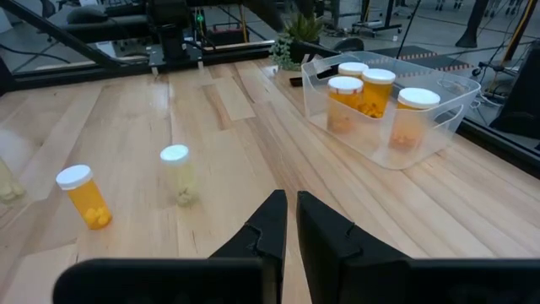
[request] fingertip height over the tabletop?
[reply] About 134 millimetres
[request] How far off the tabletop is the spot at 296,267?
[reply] About 0 millimetres
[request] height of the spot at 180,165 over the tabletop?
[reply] About 53 millimetres
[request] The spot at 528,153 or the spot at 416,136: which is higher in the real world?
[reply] The spot at 416,136
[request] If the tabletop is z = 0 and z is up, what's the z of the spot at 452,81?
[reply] About 75 millimetres
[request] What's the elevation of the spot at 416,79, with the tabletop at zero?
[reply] About 60 millimetres
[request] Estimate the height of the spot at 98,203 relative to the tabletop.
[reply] About 27 millimetres
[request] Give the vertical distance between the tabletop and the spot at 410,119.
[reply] About 66 millimetres
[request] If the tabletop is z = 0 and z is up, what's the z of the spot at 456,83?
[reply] About 74 millimetres
